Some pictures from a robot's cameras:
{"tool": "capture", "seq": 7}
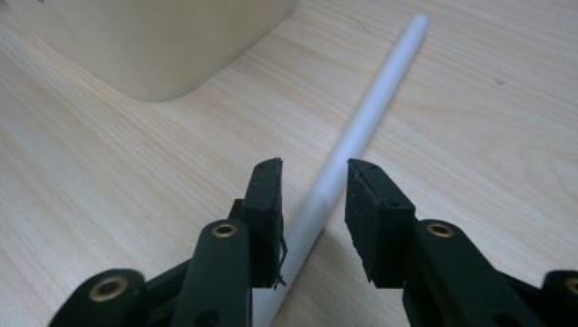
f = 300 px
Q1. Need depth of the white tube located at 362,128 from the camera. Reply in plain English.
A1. It's about 14.0 cm away.

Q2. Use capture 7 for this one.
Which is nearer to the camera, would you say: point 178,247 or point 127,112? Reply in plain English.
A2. It's point 178,247.

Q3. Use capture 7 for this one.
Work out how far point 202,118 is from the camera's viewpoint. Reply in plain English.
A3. About 14.8 cm from the camera.

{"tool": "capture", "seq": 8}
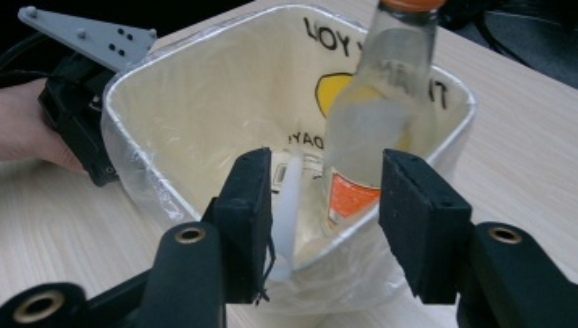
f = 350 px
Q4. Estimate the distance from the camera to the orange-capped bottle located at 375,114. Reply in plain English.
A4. I'd estimate 17.7 cm.

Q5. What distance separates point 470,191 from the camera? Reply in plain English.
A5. 31.5 cm or so.

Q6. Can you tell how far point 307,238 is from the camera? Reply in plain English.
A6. That's 28.7 cm.

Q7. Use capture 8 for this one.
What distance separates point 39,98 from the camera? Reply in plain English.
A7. It's roughly 27.3 cm from the lens.

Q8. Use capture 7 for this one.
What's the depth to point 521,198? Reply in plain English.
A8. Somewhere near 12.8 cm.

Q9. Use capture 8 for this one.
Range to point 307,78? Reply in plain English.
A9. About 28.2 cm from the camera.

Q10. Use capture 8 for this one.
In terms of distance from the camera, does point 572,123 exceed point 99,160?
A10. yes

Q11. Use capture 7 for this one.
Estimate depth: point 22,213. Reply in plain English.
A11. It's roughly 11.9 cm from the lens.

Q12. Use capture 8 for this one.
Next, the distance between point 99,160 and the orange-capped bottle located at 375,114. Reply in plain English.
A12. Just about 20.9 cm.

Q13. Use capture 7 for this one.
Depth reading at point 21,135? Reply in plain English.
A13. About 14.0 cm.

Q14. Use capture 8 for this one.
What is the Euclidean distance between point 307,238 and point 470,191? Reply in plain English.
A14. Roughly 15.7 cm.

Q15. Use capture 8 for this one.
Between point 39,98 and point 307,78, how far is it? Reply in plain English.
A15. Straight line: 20.9 cm.

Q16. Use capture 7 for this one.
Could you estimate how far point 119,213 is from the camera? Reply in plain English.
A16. Estimated at 12.0 cm.

